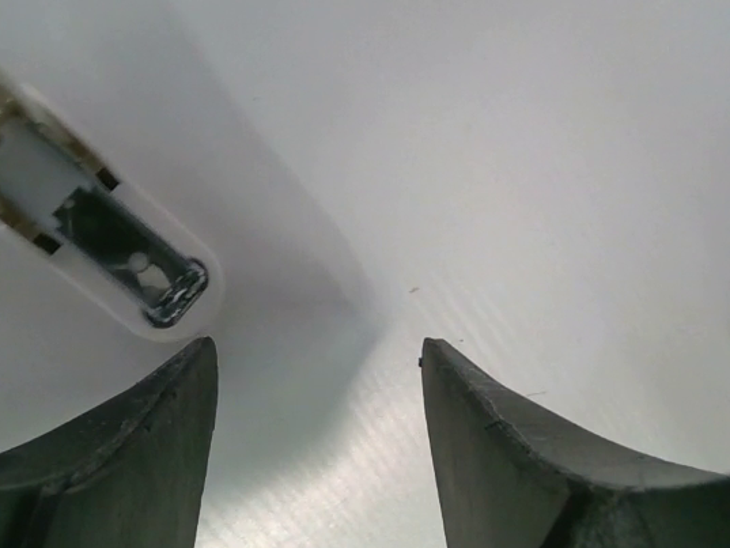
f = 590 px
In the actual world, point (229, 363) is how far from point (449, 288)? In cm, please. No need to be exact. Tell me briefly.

Roughly 7 cm in a straight line.

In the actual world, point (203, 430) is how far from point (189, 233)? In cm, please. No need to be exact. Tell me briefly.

Roughly 5 cm in a straight line.

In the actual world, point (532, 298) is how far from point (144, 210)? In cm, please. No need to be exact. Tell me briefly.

Roughly 12 cm in a straight line.

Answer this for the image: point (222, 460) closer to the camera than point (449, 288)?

Yes.

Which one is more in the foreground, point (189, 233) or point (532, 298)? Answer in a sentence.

It's point (189, 233).

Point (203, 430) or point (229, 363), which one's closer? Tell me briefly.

Looks like point (203, 430).

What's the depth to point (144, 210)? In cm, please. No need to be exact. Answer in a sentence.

It's roughly 14 cm from the lens.

